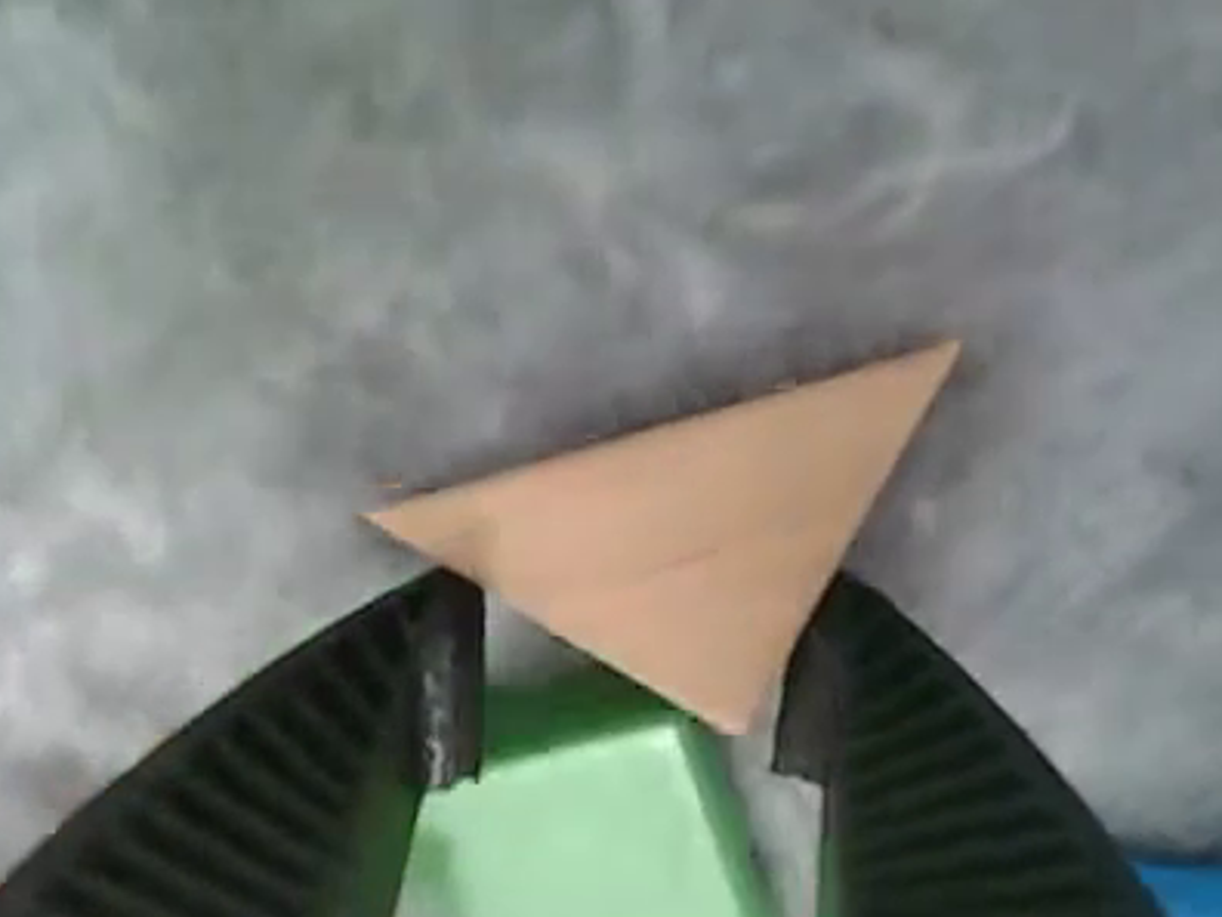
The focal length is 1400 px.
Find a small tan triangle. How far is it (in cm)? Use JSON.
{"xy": [689, 514], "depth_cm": 11.0}
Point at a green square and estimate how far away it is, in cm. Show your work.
Location: (594, 881)
Opposite edges: (437, 897), (747, 828)
Span in the image = √((747 − 437)² + (897 − 828)²) = 318 px
True span ≈ 2.9 cm
Distance from the camera = focal length × true span / span in the image = 1400 × 2.9 / 318 = 12.8 cm
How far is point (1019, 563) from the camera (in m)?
0.12
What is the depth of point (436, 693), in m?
0.11
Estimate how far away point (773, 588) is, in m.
0.11
